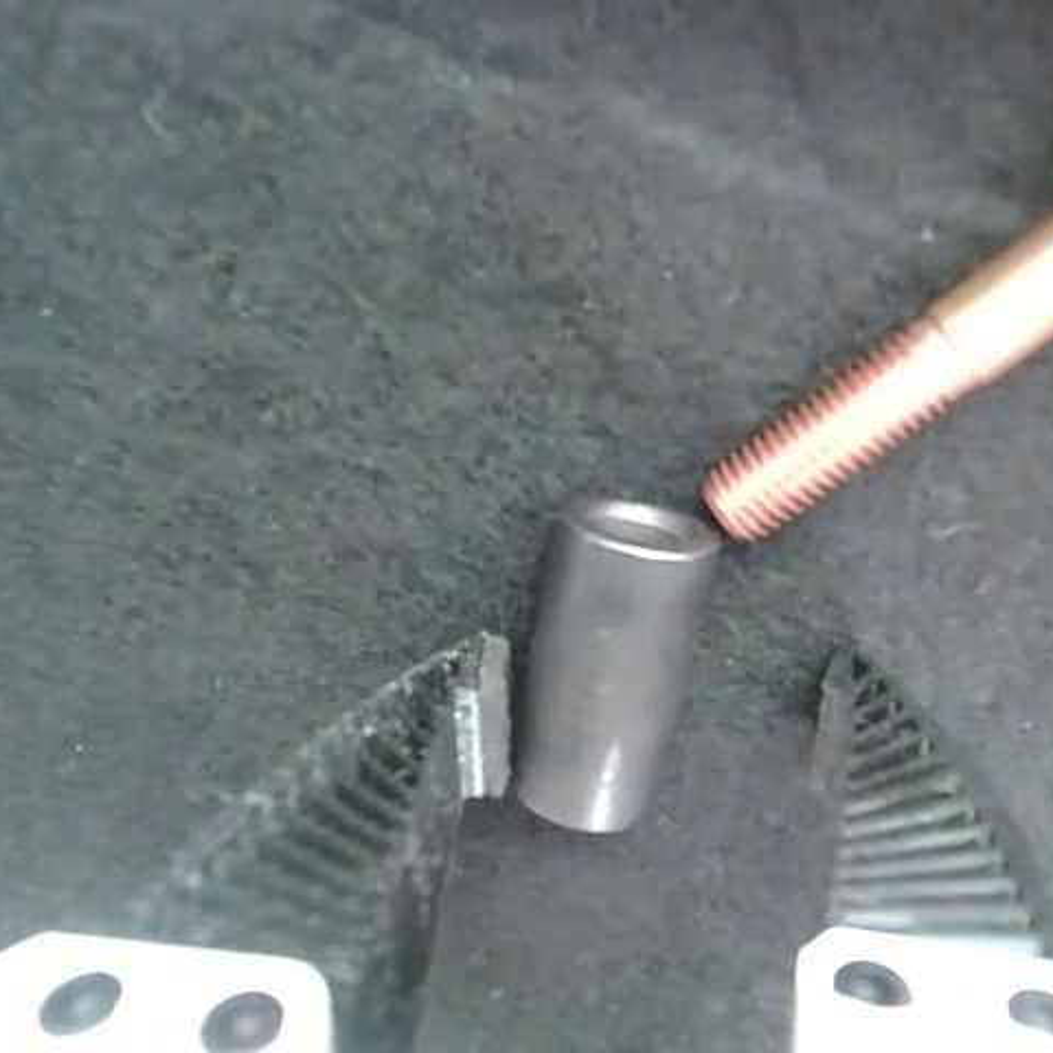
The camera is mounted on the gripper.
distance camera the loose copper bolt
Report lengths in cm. 10.3
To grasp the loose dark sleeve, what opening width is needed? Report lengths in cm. 1.9
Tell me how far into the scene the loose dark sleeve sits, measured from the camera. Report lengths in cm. 11.1
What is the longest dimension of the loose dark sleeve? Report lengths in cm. 3.9
